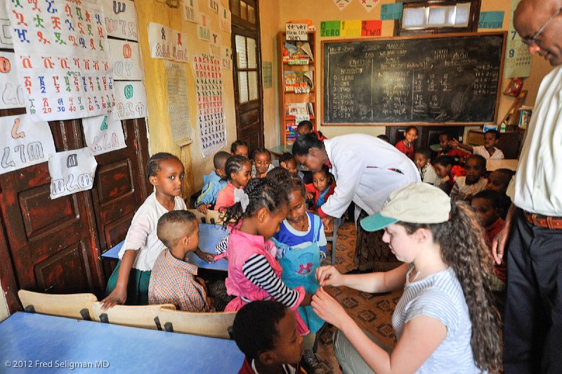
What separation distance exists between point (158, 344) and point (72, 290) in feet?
3.30

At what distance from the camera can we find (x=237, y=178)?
2.78 m

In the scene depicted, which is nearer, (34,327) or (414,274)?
(414,274)

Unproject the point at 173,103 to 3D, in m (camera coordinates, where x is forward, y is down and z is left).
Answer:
(2.83, -0.67, 0.87)

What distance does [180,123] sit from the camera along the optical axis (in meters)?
2.95

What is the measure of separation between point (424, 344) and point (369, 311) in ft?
5.50

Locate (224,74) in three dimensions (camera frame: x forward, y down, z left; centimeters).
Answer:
(384, -123, 62)

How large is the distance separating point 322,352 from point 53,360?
4.85 feet

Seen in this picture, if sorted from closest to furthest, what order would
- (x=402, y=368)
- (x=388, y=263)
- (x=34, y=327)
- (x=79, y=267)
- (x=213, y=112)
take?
(x=402, y=368)
(x=34, y=327)
(x=79, y=267)
(x=388, y=263)
(x=213, y=112)

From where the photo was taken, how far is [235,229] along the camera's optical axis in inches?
61.5

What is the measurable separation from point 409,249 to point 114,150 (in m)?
1.94

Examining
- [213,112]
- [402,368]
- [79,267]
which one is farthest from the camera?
[213,112]

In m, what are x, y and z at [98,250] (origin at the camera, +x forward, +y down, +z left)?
(2.19, 0.40, 1.14)

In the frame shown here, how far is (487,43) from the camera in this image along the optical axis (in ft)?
17.1

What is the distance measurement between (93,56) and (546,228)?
8.05ft

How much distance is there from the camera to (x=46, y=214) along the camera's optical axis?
1.82 metres

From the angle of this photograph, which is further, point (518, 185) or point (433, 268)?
point (518, 185)

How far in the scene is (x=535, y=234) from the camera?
58.3 inches

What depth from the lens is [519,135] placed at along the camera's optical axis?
4312mm

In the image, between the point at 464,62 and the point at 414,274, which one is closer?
the point at 414,274

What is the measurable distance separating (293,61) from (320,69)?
0.52 meters

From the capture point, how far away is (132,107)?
2398mm

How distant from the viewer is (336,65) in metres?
5.73
